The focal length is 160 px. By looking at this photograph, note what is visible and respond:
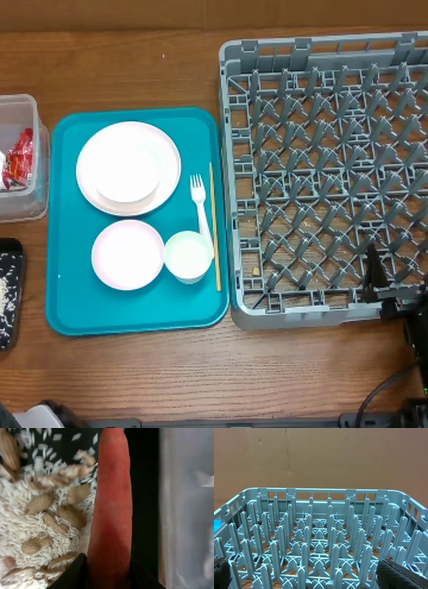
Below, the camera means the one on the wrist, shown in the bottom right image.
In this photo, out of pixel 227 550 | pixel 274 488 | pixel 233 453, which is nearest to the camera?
pixel 227 550

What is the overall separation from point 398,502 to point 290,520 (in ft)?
1.081

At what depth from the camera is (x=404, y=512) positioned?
1.517 ft

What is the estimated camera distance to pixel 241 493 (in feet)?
1.447

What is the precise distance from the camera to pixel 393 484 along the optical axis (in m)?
0.587

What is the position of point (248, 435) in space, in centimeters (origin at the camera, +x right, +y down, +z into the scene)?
(-25.6, -25.7, 52.6)

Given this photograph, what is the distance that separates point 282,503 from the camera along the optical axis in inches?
19.34

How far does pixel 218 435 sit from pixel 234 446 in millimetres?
67

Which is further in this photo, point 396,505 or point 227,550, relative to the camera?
point 396,505

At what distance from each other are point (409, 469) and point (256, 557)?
0.555m

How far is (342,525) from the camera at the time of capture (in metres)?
0.479

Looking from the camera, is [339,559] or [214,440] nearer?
[339,559]

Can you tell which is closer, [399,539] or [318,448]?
[399,539]

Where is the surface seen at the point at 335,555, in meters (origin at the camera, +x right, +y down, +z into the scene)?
(0.024, 0.079, 0.262)

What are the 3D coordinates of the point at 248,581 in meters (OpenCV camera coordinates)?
(-0.137, 0.136, 0.278)

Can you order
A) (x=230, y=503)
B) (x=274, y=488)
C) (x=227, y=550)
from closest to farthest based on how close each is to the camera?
(x=227, y=550) < (x=230, y=503) < (x=274, y=488)

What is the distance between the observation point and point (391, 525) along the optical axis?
0.450 meters

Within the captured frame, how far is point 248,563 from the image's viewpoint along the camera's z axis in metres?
0.270

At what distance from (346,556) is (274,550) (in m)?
0.167

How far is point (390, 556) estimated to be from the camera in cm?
36.0

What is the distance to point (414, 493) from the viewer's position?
0.599 m

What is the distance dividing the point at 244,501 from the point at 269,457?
198mm
